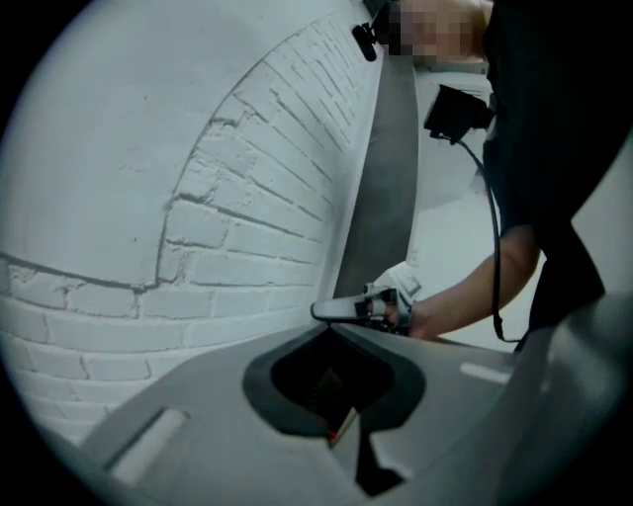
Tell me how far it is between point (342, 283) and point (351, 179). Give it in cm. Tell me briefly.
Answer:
About 36.2 centimeters apart.
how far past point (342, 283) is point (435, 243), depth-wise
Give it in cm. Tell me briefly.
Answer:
103.3 centimeters, approximately.
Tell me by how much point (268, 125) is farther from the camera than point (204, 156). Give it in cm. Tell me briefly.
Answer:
Around 6.8 centimeters deeper.
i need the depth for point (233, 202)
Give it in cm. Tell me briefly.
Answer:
The depth is 22.4 centimeters.
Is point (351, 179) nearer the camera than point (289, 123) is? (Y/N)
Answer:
N
